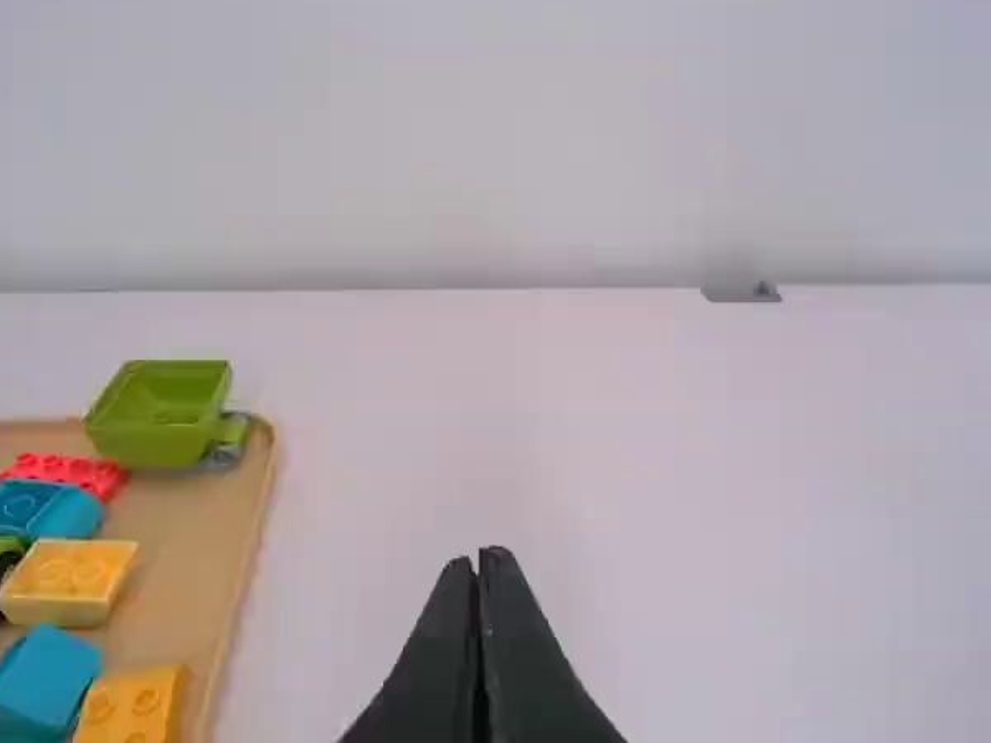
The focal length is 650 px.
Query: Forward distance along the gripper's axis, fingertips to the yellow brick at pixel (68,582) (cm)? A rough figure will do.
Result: ~14 cm
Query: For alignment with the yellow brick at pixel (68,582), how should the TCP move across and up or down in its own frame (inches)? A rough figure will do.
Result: left: 7 in, down: 6 in
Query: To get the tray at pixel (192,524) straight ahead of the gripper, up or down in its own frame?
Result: down
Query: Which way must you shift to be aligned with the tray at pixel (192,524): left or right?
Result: left
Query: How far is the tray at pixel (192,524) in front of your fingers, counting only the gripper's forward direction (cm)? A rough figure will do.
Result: ~19 cm
